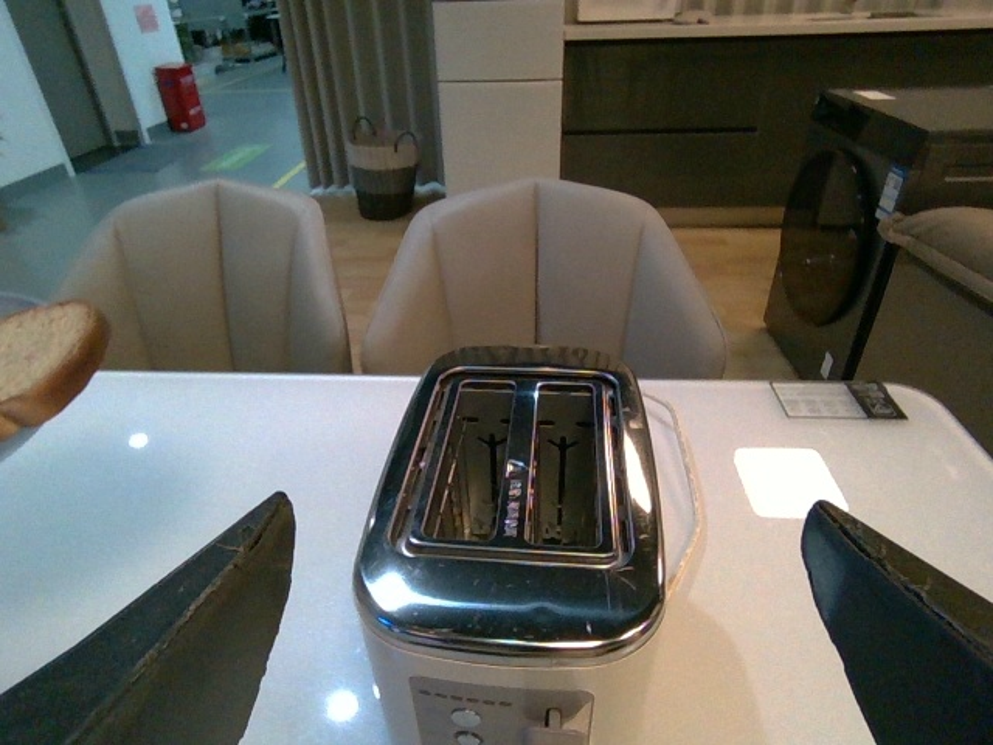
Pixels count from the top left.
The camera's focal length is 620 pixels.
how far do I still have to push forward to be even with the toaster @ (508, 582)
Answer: It's 0.13 m.
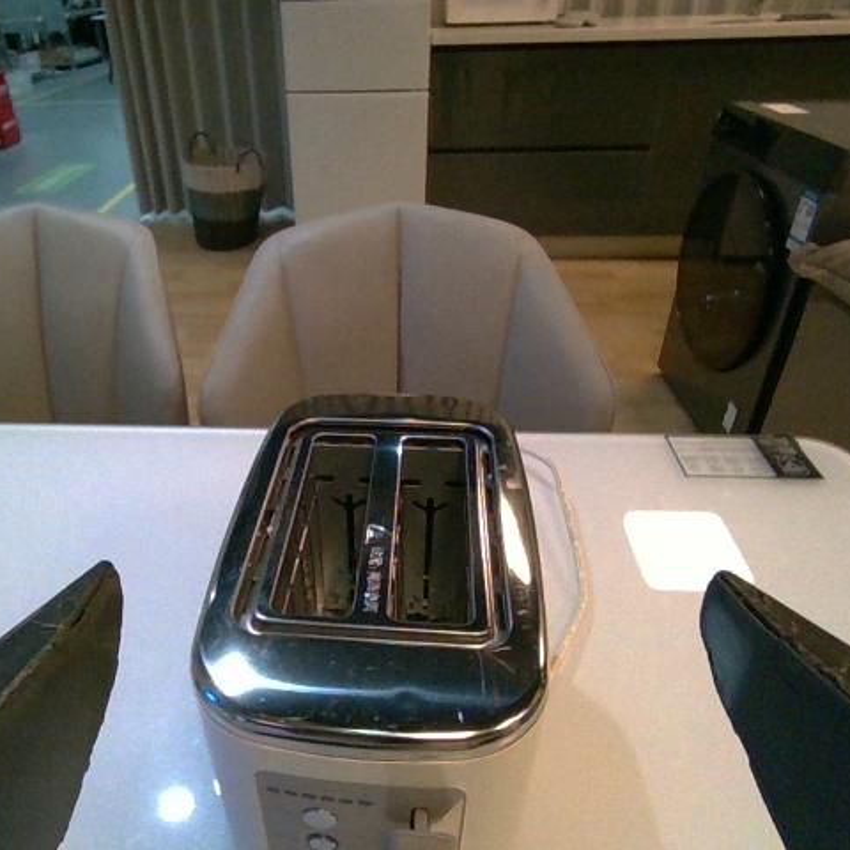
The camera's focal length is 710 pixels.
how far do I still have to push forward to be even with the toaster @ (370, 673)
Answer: It's 0.12 m.
